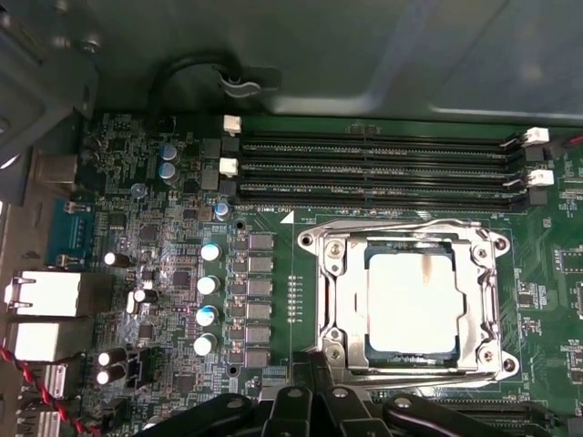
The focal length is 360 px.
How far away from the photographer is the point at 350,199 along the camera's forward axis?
175 mm

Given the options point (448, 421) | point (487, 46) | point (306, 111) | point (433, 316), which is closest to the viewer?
point (448, 421)

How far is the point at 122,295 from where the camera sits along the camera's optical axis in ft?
0.55

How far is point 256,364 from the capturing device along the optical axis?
6.15 inches

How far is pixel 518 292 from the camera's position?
0.560ft

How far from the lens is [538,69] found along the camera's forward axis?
0.14 m

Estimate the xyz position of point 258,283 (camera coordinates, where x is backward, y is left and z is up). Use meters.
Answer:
(-0.161, 0.015, -0.027)

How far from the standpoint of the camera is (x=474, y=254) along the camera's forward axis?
0.17 m

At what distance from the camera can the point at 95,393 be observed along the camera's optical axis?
0.517 ft

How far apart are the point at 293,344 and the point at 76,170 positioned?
0.396 feet

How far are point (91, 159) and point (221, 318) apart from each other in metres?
0.10

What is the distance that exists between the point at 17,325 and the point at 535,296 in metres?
0.22

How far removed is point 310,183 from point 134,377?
116 mm

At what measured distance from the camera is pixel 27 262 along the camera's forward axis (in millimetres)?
145

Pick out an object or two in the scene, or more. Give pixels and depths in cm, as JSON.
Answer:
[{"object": "cpu cover", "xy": [342, 300], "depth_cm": 16.2}]

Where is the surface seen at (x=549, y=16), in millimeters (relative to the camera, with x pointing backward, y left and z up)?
(-116, -84, 67)

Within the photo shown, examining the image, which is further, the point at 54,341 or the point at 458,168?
the point at 458,168

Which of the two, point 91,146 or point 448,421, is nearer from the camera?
point 448,421
